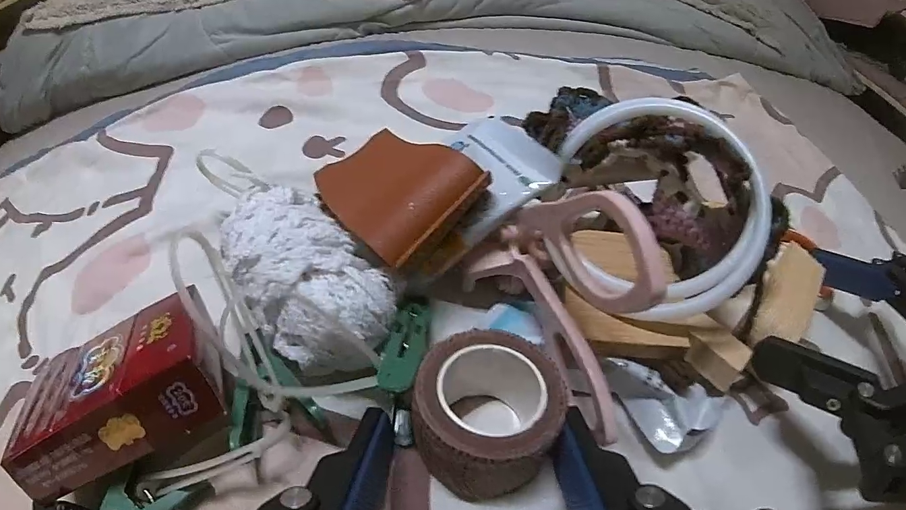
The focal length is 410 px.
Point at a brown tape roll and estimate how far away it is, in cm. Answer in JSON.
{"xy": [485, 455], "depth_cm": 9.4}
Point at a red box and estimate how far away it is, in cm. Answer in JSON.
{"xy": [141, 390], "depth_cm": 8.3}
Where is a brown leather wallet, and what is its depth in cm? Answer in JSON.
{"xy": [399, 192], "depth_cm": 13.8}
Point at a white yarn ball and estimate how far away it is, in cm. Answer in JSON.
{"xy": [279, 244], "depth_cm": 11.8}
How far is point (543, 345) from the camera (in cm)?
13.7
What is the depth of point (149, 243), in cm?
16.8
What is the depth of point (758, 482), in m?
0.111
